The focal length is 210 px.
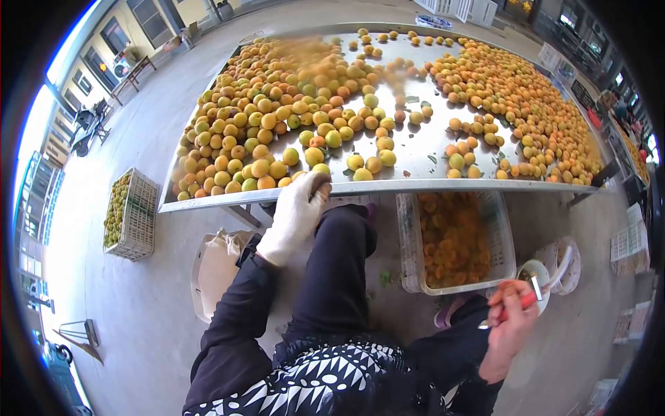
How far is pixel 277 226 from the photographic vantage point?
1.032 feet

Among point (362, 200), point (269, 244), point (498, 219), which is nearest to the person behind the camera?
point (269, 244)

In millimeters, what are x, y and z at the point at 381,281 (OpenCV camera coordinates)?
(158, 236, 801)

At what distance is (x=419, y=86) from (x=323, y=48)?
444 mm

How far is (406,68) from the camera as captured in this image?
645mm

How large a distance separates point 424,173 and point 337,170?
8.60 inches

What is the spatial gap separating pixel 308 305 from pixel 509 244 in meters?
0.642

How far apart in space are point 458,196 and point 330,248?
58.7 cm

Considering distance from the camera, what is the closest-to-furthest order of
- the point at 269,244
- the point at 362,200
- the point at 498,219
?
the point at 269,244, the point at 498,219, the point at 362,200

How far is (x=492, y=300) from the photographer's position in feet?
0.773

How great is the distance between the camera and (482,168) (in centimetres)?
49.6

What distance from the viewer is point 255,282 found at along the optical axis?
291mm

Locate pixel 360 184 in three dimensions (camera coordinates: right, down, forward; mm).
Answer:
(41, -77, 438)

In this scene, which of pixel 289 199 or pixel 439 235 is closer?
pixel 289 199

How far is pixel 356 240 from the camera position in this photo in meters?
0.426

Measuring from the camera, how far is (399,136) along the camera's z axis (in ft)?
1.809

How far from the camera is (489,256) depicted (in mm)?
639

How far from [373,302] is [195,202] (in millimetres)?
698

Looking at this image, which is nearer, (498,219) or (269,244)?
(269,244)

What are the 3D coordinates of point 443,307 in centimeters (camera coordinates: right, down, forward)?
(40.4, 33.7, 72.0)

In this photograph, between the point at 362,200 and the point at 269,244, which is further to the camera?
the point at 362,200

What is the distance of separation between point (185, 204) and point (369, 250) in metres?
0.508

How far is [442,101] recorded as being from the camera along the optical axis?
60.8 cm
